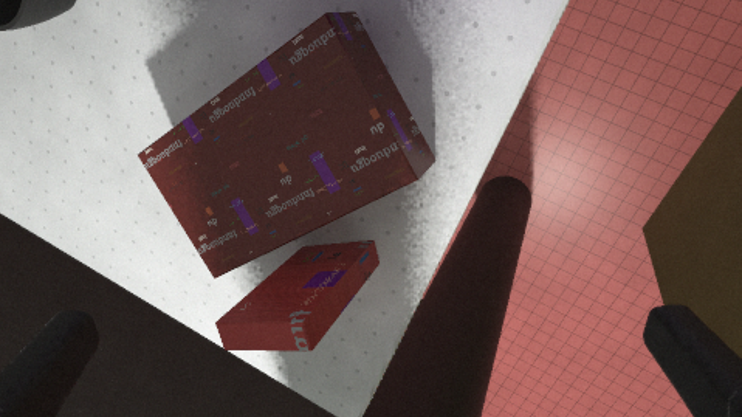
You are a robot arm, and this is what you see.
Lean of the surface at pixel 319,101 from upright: 90°
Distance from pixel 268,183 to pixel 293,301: 5.8 cm
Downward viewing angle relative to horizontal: 62°
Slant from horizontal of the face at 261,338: 0°
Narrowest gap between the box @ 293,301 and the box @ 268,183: 1.0 cm
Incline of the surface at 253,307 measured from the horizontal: 90°
